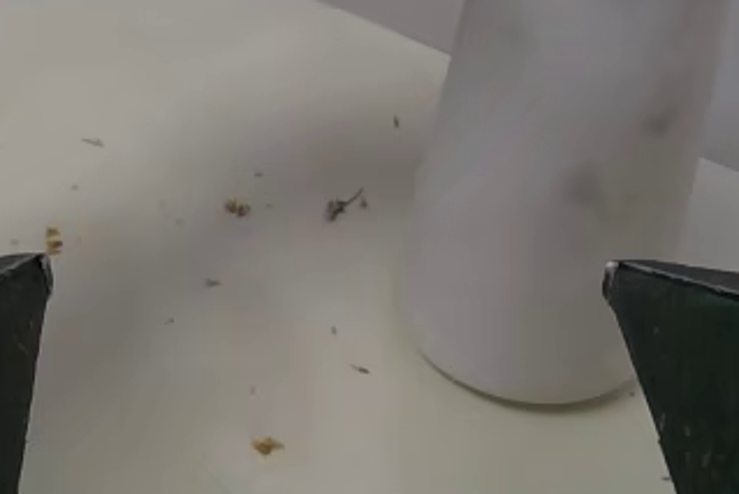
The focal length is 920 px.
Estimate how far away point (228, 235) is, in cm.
33.4
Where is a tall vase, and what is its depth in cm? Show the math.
Position in the image: (561, 161)
Opposite edges: (444, 98), (695, 163)
Size in pixels = sqrt((695 - 444)**2 + (163 - 98)**2) = 259 px
Real size ~ 6.7 cm
Distance = focal length * real size / size in pixels = 920 * 6.7 / 259 = 23.8 cm
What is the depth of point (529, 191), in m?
0.226
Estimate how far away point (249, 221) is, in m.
0.340
